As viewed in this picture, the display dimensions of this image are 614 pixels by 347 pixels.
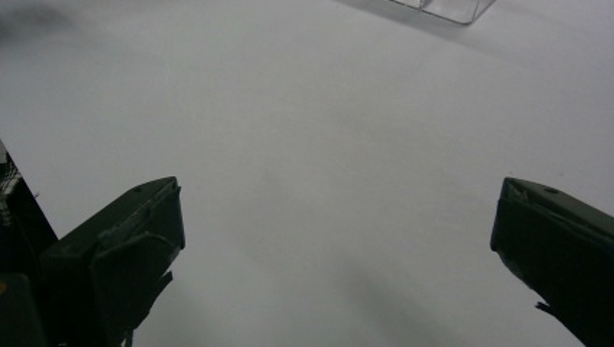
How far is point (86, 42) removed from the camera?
0.300 metres

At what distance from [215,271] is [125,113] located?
0.501 feet

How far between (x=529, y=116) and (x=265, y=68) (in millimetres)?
187

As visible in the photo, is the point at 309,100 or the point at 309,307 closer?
the point at 309,307

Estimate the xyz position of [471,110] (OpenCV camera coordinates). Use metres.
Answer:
(0.108, -0.041, 0.205)

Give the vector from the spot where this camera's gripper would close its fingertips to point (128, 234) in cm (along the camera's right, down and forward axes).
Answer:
(-4.7, 0.7, -4.6)

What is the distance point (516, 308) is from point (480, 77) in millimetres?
152

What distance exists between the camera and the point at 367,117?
212 mm

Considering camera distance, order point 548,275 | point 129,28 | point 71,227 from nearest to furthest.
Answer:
1. point 548,275
2. point 71,227
3. point 129,28

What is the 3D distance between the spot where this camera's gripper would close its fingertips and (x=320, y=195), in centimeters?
7.3

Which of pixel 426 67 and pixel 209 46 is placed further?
pixel 209 46

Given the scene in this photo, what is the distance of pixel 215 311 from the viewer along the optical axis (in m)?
0.159

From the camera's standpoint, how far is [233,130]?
22.0cm

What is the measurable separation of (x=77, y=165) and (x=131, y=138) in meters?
0.040

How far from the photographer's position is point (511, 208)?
79 mm

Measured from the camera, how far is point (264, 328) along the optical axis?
5.98 inches

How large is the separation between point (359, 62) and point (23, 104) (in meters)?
0.278

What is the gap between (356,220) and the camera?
0.574 feet

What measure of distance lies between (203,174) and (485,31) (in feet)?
0.782

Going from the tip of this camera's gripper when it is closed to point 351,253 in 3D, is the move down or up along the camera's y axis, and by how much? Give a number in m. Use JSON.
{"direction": "down", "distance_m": 0.036}

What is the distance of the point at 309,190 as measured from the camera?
0.188 m

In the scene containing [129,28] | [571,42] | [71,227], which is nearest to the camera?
[71,227]

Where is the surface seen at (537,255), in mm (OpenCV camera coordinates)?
(54, 19, 73)

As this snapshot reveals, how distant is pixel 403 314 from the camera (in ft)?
0.486

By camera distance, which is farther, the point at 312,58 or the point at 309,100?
the point at 312,58

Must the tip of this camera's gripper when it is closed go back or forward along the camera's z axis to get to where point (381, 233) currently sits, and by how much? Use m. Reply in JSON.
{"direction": "forward", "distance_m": 0.057}

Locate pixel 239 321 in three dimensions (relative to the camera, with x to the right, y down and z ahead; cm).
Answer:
(-3.3, 7.4, 15.5)
